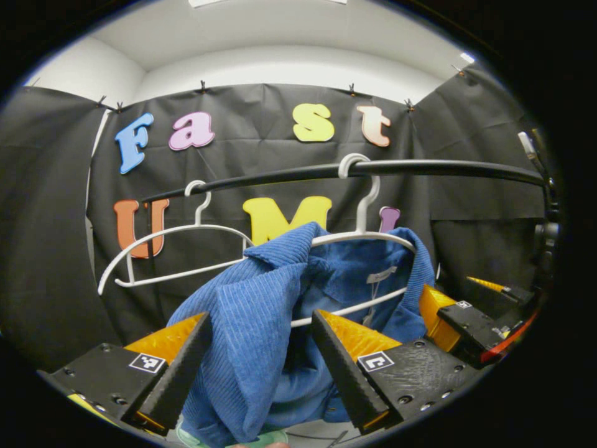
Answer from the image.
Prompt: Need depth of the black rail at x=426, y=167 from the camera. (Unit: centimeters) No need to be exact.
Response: 16 centimeters

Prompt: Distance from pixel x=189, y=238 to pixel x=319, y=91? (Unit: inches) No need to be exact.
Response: 37 inches

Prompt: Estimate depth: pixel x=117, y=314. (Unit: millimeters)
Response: 568 millimeters

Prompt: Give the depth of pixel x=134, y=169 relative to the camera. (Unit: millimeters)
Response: 616 millimeters

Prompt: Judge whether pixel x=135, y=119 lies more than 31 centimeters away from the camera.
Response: yes

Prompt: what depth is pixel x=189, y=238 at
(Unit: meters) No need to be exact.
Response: 0.65 meters

